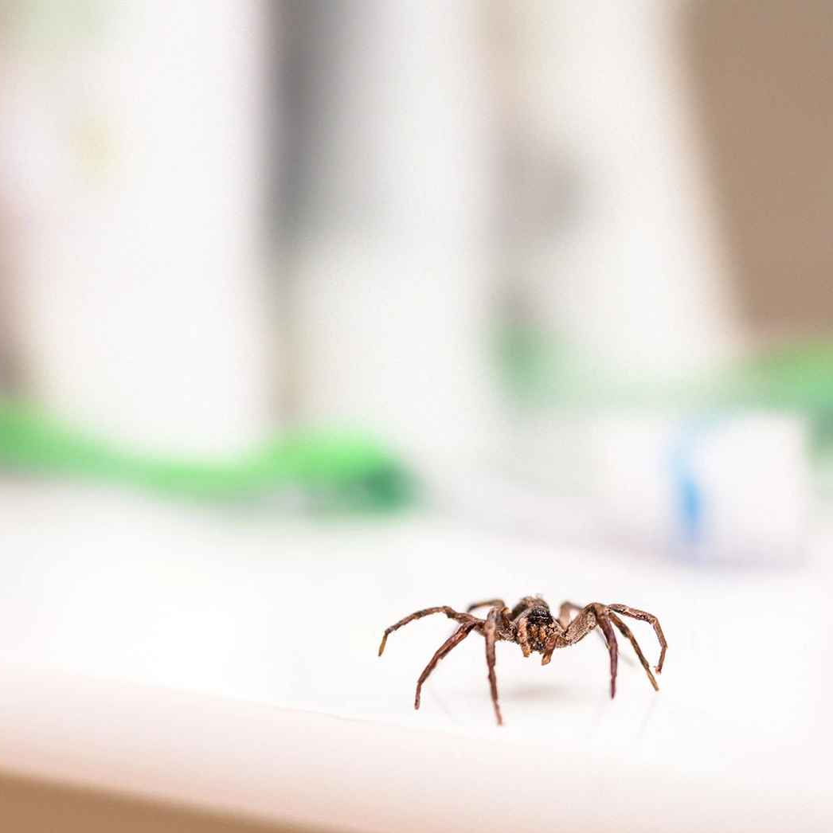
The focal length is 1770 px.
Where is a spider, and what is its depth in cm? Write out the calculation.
Location: (535, 634)
Edge pixels: (382, 640), (661, 627)
Size in pixels = sqrt((661 - 382)**2 + (640 - 627)**2) = 279 px
Physical size ~ 3.8 cm
Distance = focal length * physical size / size in pixels = 1770 * 3.8 / 279 = 24.1 cm
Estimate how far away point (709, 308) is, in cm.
34.6
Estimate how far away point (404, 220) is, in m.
0.360
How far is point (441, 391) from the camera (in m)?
0.362
